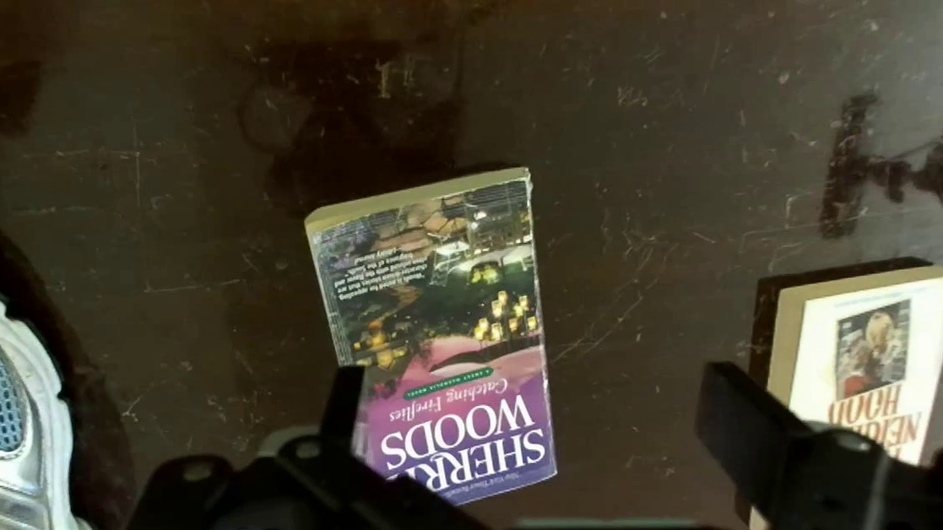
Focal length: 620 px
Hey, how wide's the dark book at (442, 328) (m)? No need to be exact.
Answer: 0.10 metres
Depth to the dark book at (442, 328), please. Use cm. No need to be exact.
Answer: 30 centimetres
